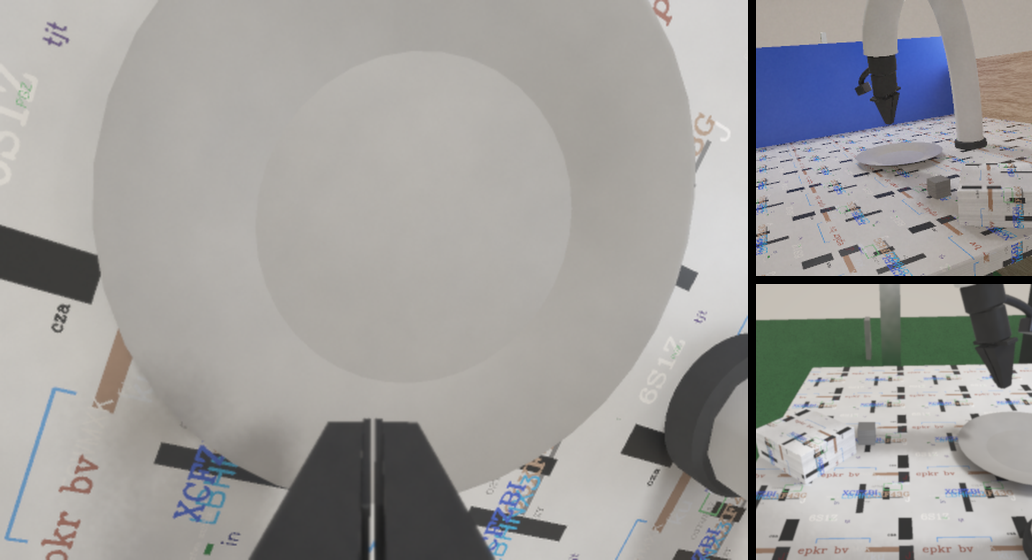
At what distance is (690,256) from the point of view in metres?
0.23

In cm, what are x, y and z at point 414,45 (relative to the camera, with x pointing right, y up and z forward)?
(1.5, 8.5, 17.0)

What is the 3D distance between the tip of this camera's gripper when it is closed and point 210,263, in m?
0.10

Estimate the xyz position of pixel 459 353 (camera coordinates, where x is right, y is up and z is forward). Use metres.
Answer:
(0.038, -0.033, 0.207)

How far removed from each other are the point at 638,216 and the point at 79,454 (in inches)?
9.76

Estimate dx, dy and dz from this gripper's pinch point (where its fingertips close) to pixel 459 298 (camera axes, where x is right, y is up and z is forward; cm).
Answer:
(3.7, 2.4, 11.2)

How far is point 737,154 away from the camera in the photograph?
0.22 m

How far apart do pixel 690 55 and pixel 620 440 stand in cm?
18.9

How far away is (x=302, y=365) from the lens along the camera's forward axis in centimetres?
18.9

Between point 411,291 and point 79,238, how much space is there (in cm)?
12.4

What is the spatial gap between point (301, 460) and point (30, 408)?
102mm

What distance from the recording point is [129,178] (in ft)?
0.49

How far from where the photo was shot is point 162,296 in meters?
0.16

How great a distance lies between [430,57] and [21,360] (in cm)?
18.5

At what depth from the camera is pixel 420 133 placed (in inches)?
7.06

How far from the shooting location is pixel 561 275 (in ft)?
0.69

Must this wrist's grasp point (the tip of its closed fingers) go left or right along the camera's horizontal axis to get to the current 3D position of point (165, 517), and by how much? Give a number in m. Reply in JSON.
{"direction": "left", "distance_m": 0.087}

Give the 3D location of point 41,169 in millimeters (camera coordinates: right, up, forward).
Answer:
(-111, 37, 156)

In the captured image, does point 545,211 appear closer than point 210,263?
No

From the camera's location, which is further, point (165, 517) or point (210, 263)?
point (165, 517)

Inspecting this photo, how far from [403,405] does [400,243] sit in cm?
7.1

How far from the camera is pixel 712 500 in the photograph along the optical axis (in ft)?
0.92

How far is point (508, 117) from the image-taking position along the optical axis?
0.19m
